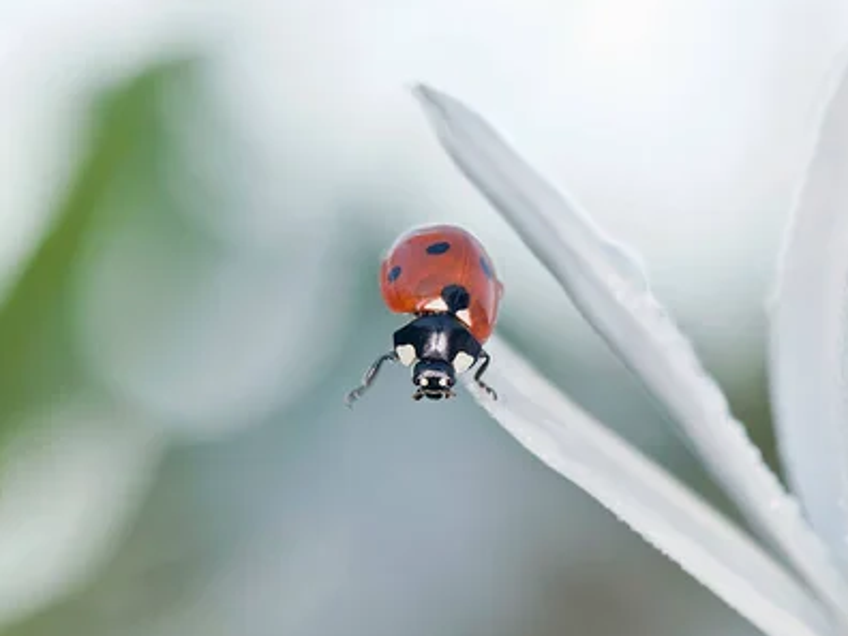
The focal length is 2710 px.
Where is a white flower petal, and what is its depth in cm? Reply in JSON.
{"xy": [630, 330], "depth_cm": 9.3}
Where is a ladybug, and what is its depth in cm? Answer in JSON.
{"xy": [437, 309], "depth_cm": 10.7}
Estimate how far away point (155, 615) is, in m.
0.140
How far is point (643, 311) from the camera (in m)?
0.093
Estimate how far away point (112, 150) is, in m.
0.130
